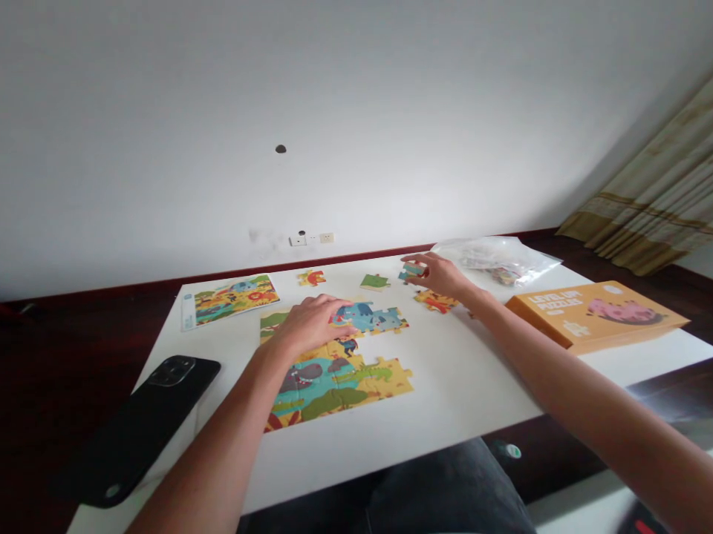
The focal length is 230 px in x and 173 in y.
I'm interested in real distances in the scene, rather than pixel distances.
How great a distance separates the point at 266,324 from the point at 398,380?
25.8cm

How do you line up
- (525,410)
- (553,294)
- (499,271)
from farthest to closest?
(499,271), (553,294), (525,410)

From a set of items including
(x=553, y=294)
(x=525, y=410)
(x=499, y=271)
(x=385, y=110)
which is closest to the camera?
(x=525, y=410)

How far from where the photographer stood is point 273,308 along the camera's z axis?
1.500 ft

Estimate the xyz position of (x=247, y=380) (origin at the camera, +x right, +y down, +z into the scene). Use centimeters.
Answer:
(-13.0, 18.0, 27.4)

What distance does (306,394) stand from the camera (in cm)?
32.2

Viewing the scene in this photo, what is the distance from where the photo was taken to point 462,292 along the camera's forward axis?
39.8 cm

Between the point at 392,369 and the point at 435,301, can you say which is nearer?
the point at 392,369

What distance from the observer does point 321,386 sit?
0.330 metres

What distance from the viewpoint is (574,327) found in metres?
0.356

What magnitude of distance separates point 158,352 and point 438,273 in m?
0.516

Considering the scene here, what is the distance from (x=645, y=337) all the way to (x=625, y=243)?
191.8 centimetres

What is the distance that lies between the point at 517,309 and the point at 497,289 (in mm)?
116

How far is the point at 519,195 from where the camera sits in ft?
5.435

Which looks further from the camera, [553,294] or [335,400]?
[553,294]

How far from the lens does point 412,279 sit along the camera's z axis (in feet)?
1.600

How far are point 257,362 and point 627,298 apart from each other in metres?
0.626

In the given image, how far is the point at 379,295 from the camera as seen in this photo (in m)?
0.486

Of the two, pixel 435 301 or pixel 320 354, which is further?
pixel 435 301

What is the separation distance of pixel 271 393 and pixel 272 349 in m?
0.062

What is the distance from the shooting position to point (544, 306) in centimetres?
39.3

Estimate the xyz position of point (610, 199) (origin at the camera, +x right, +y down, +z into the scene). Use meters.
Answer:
(1.832, -0.640, 1.658)

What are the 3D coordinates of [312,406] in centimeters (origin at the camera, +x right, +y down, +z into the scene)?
(-5.8, 24.8, 30.9)
